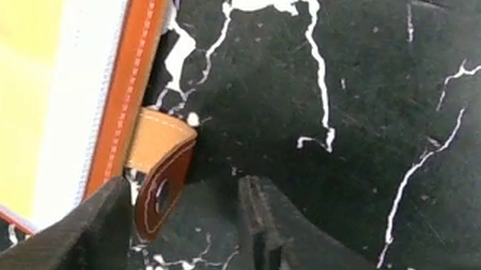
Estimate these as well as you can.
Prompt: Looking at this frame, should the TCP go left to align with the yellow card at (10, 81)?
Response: yes

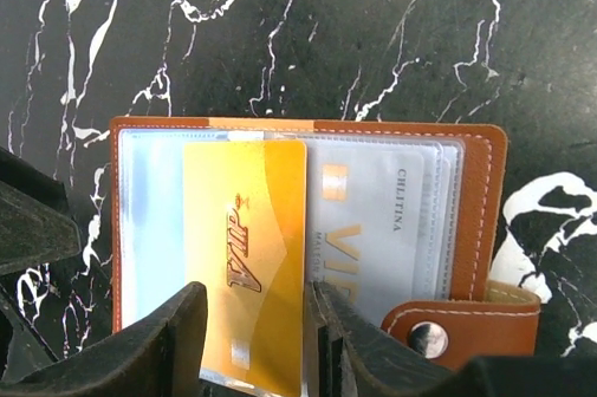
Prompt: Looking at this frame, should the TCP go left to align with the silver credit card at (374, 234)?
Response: no

